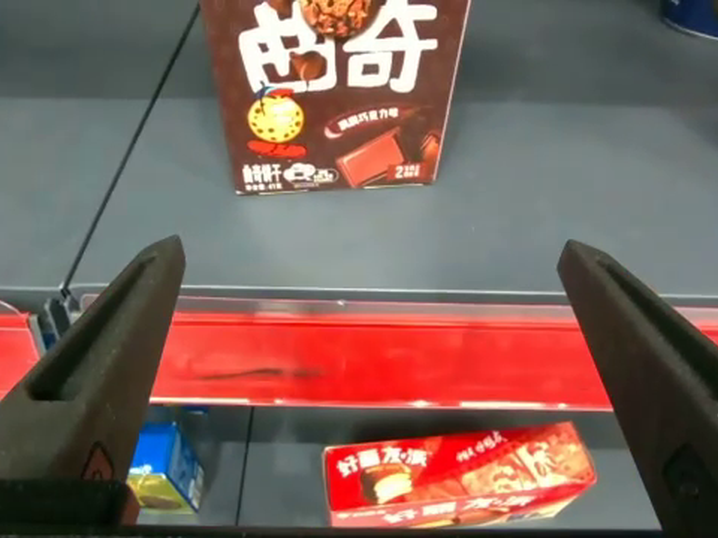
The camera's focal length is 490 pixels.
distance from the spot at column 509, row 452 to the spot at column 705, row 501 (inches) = 16.3
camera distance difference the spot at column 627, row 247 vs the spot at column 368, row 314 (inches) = 1.1
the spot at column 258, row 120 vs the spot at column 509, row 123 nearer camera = spot at column 258, row 120
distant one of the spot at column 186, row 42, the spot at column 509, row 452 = spot at column 509, row 452
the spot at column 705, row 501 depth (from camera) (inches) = 3.0
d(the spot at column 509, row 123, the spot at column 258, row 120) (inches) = 5.4
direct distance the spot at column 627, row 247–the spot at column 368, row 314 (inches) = 4.6
